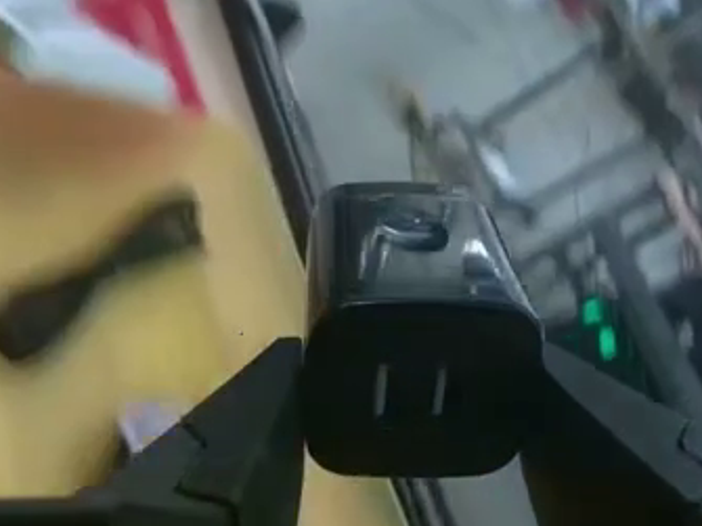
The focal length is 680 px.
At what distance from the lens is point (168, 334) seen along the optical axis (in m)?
0.367

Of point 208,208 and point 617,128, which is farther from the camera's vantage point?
point 617,128

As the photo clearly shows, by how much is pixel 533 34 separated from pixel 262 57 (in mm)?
3047

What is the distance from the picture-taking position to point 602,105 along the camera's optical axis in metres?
3.017

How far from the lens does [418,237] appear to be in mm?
103

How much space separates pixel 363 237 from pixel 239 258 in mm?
299

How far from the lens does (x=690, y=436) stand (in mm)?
72

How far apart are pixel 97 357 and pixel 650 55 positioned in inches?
122.13

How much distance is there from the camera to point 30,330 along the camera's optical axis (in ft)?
0.927

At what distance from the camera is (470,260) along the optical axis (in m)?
0.098

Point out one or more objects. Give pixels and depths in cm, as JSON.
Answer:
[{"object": "black plug block", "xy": [420, 319], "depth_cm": 9.0}]

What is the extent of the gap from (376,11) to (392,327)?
146.00 inches

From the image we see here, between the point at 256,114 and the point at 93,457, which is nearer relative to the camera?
the point at 93,457

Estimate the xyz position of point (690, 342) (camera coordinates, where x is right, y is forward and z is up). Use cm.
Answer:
(132.0, 264.6, -30.9)

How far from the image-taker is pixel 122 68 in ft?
1.068

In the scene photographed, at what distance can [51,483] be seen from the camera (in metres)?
0.281

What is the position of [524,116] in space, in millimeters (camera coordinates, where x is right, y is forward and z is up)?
(822, 3202, 695)

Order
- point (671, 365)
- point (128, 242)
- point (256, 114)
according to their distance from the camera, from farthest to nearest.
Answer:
point (671, 365), point (256, 114), point (128, 242)
